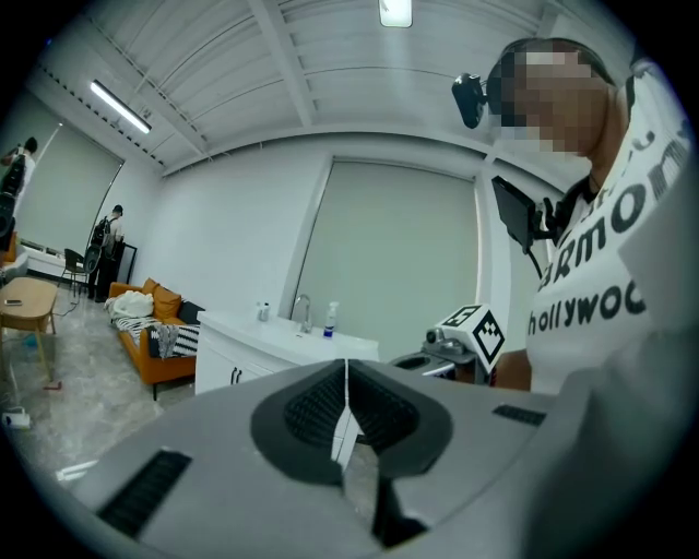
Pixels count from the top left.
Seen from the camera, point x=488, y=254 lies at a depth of 1111 mm.
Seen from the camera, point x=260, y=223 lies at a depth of 1373 mm.
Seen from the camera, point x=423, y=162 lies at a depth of 1396 mm.
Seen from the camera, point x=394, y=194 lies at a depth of 1429 mm.
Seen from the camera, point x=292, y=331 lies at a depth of 1070 mm.
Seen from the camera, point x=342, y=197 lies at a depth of 1495 mm.
